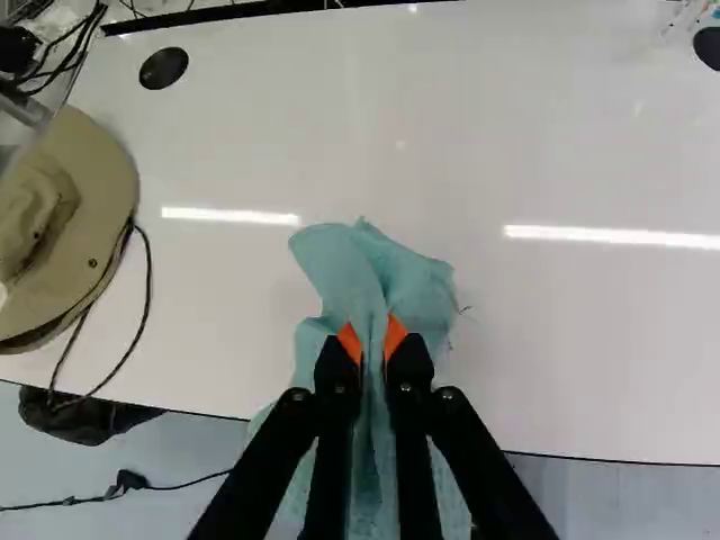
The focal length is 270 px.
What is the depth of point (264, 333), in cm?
30.8
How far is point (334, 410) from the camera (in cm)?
11.5
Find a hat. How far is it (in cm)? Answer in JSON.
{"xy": [69, 196], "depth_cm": 34.1}
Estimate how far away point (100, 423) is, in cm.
69.9
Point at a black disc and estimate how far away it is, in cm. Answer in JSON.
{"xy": [165, 66], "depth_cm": 42.4}
